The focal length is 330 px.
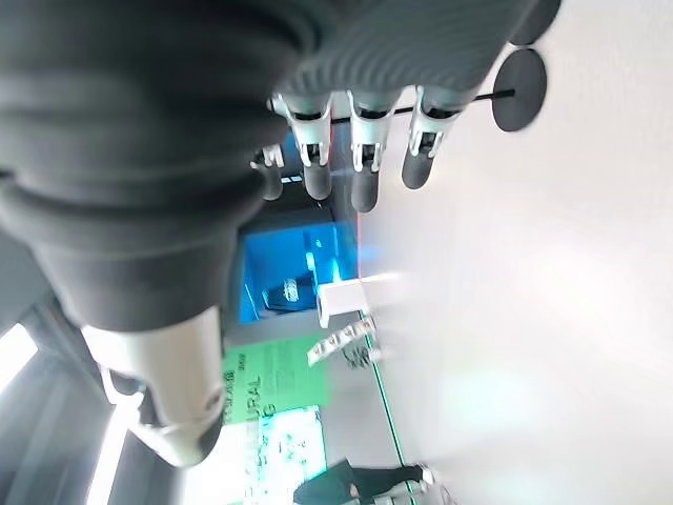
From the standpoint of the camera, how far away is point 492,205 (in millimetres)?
1017

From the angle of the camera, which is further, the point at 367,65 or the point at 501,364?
the point at 501,364

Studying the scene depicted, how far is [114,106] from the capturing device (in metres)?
0.04

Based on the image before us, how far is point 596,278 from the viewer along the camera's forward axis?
705 mm

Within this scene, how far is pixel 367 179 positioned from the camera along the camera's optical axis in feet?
0.58

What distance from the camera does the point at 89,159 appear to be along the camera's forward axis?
0.05 metres

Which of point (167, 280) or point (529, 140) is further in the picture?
point (529, 140)

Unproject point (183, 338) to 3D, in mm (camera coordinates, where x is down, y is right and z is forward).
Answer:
(13, -26, 62)

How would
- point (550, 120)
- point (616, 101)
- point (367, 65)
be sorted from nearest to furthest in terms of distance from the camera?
point (367, 65) < point (616, 101) < point (550, 120)

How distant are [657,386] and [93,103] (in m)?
0.91

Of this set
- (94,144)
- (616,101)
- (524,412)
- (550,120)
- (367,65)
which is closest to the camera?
(94,144)

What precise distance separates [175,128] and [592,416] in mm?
1070

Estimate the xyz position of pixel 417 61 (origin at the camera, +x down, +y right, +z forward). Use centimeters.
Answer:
(-4.7, 2.2, 7.6)

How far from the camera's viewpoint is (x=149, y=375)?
6.2cm

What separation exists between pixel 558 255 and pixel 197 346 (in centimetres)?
94.1

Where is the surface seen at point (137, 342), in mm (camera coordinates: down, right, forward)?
(13, -32, 59)

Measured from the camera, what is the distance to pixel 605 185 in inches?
25.13

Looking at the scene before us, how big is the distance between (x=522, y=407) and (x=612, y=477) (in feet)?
1.03

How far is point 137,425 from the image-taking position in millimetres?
69

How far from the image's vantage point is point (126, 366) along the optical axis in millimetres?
61

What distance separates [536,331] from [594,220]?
0.38 metres

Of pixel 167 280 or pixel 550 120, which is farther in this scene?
pixel 550 120
